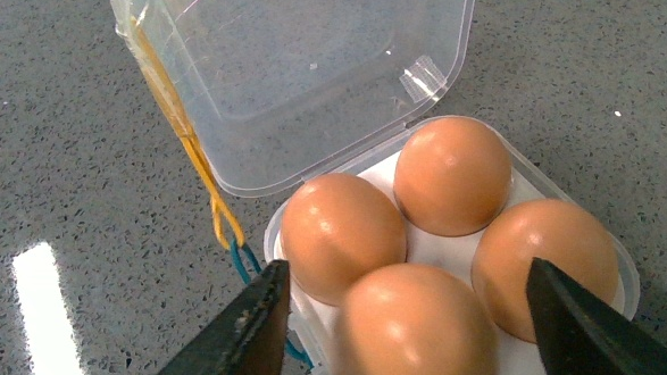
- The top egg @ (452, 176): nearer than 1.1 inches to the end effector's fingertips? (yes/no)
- no
